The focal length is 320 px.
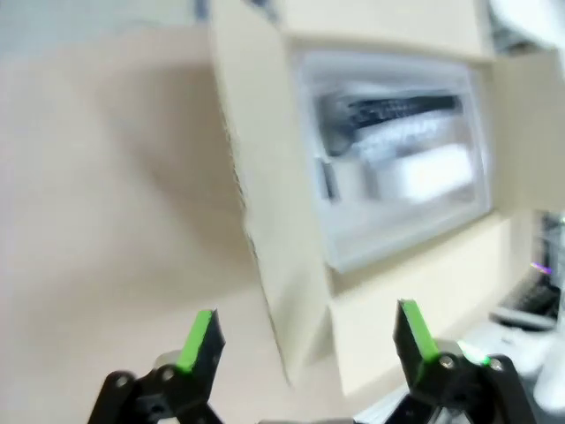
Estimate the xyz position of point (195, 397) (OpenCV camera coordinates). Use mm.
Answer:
(-30, 61, 94)

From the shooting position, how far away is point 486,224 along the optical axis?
0.403 m

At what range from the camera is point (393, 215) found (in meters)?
0.432

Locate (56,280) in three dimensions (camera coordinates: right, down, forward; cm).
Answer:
(-23.1, 6.5, 26.5)

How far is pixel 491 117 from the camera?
400 millimetres

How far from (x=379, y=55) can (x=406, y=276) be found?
25.6 centimetres

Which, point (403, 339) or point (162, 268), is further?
point (162, 268)

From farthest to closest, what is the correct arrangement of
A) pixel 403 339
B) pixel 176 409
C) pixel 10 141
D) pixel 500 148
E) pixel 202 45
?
pixel 500 148, pixel 202 45, pixel 10 141, pixel 403 339, pixel 176 409

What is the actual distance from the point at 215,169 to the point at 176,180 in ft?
0.145

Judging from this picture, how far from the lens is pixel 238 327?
355mm

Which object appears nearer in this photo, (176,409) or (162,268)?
(176,409)

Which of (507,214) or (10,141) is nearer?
(10,141)

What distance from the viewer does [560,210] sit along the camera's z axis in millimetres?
337

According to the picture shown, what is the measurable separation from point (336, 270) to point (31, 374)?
38.1cm

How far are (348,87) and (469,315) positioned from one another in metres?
0.538

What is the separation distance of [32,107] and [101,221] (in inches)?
5.75

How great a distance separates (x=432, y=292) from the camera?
1.184 ft

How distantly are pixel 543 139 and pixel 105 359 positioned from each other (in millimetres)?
626

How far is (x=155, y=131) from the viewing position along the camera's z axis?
304 millimetres

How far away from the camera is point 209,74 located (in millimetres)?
323

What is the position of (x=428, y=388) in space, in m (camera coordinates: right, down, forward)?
(0.050, 0.058, 0.090)

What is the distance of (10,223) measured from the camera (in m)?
0.241

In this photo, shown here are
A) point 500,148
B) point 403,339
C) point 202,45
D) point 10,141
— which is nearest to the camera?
point 403,339
